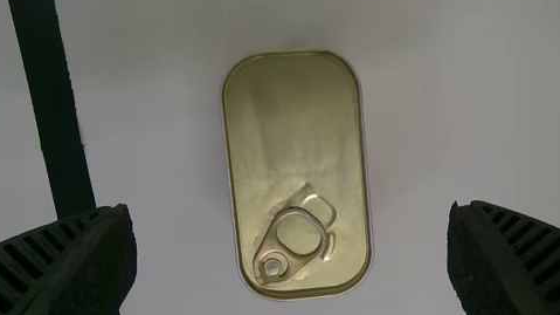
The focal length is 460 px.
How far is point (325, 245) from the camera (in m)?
0.190
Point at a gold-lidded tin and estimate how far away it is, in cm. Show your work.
Pixel: (291, 104)
Opposite edges: (287, 51), (309, 296)
Size in the image = sqrt((309 - 287)^2 + (296 - 51)^2) = 246 px
Physical size: about 9.9 cm
Distance from the camera = focal length * physical size / size in the image = 460 * 9.9 / 246 = 18.5 cm
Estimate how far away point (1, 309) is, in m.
0.078
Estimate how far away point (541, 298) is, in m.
0.078
